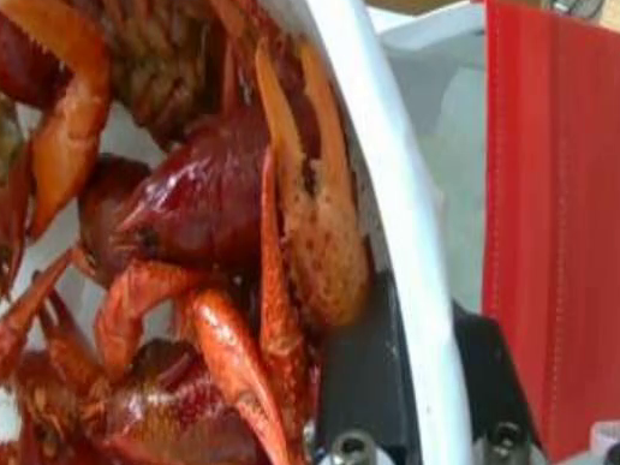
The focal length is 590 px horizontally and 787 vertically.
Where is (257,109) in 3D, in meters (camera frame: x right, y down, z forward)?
(-0.012, -0.021, 0.139)

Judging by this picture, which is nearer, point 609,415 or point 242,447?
point 242,447

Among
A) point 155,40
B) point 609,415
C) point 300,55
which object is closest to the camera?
point 300,55

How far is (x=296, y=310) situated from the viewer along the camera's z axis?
0.126 metres

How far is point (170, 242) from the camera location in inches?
5.73

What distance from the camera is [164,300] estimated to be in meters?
0.149

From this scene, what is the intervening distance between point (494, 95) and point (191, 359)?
0.356 feet

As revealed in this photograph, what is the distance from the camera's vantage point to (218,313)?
13.9cm

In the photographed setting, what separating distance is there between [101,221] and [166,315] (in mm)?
25

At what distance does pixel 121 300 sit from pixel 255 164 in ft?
0.150

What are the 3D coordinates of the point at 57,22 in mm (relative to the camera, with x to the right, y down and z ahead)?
(-63, -39, 152)

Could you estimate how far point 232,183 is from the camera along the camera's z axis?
13.9cm

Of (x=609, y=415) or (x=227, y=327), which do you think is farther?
(x=609, y=415)

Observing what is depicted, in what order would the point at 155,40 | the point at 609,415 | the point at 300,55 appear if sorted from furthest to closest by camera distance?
the point at 609,415
the point at 155,40
the point at 300,55

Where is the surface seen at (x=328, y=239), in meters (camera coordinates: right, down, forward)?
(0.004, 0.001, 0.123)

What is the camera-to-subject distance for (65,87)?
0.525 ft

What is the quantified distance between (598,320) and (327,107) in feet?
0.378

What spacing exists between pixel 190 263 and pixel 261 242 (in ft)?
0.065

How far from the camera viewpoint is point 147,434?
0.151 m

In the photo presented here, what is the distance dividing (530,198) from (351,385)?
0.097m

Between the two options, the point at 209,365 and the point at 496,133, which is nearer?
the point at 209,365

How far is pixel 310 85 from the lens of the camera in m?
0.126

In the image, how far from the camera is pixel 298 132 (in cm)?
12.6
